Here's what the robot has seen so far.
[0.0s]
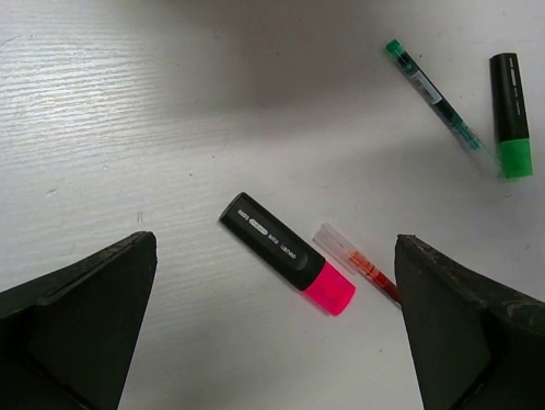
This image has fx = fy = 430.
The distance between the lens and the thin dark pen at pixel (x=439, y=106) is 33 cm.
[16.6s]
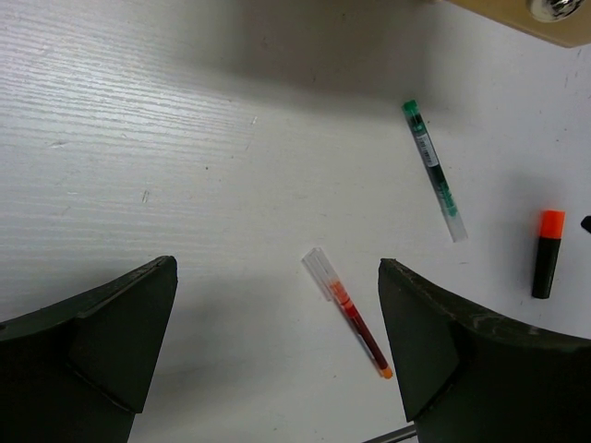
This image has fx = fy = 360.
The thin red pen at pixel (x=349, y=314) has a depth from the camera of 28 cm.
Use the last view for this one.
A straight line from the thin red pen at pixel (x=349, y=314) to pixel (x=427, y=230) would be 11 cm long.
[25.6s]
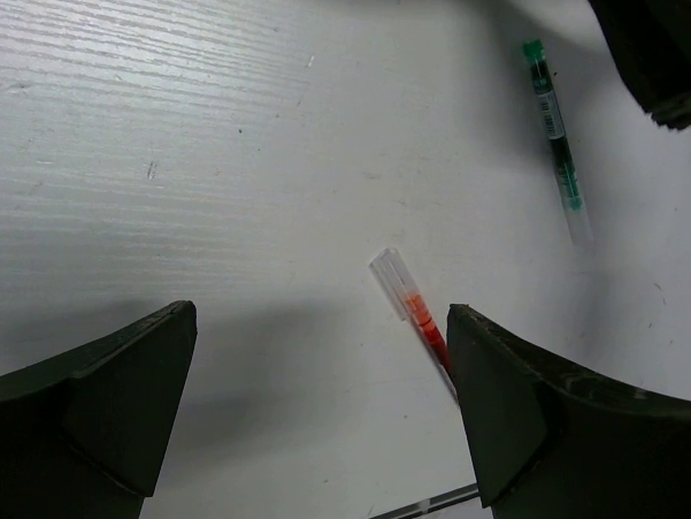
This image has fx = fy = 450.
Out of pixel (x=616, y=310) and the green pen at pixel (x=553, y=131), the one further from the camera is pixel (x=616, y=310).
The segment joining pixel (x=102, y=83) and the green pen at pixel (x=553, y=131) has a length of 25 cm.
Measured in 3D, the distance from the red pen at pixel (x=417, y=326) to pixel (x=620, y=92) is 22 cm.
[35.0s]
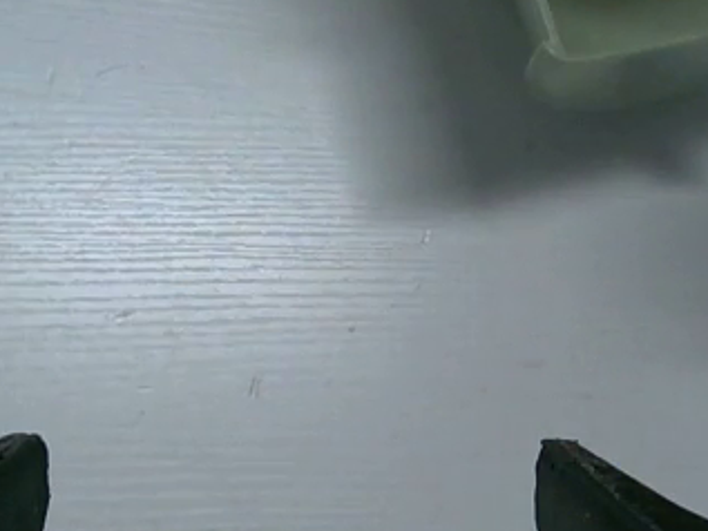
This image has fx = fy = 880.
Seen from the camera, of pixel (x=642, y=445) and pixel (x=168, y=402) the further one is pixel (x=642, y=445).
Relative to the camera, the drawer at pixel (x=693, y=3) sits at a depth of 36 cm.
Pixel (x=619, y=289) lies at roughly 34 cm from the camera.
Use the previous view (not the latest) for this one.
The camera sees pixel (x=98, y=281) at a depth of 17 cm.
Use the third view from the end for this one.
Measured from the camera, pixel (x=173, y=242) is 22 cm away.
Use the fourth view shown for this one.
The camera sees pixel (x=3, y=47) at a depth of 29 cm.
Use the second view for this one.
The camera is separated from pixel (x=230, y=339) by 24 cm.
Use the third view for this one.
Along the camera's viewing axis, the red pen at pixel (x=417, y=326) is 26 cm out.
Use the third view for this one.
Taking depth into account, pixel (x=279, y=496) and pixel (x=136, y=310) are 13 cm apart.
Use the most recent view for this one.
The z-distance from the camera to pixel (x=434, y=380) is 31 cm.
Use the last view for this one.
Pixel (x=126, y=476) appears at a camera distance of 27 cm.
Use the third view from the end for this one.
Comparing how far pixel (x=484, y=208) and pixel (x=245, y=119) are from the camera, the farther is pixel (x=484, y=208).
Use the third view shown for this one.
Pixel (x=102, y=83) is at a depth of 16 cm.
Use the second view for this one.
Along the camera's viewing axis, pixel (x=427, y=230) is 32 cm out.
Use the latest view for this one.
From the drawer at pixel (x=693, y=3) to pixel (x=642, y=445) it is 17 cm.
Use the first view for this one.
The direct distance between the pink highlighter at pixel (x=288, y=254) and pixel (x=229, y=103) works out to 10 cm.
